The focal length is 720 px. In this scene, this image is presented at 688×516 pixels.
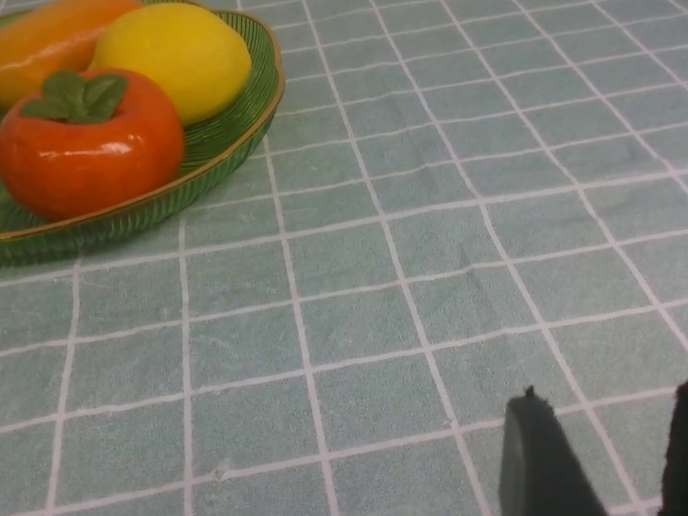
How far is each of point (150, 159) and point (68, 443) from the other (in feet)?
0.43

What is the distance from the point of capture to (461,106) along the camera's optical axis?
0.41 m

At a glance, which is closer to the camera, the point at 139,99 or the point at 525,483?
the point at 525,483

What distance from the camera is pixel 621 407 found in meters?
0.26

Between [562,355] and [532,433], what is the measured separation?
188 millimetres

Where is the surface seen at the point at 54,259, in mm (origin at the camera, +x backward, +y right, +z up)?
(-336, -136, -1)

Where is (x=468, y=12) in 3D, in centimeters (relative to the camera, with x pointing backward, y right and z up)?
(-50.0, 8.5, 16.8)

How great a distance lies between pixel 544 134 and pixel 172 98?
0.20 meters

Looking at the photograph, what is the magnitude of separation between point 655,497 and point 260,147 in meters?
0.26

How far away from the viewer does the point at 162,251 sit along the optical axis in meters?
0.34

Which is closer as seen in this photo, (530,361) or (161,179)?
(530,361)

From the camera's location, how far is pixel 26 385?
285mm

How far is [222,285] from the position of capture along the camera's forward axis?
0.32 meters

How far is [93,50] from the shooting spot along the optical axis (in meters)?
0.41

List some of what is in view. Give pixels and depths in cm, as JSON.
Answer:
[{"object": "persimmon", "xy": [89, 145], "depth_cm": 31.3}, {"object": "mango", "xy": [36, 38], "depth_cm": 41.3}, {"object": "lemon", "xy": [170, 49], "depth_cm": 37.4}]

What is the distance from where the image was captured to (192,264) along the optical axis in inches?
13.03

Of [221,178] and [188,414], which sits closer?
[188,414]

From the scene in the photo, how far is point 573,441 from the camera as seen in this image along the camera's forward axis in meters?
0.25
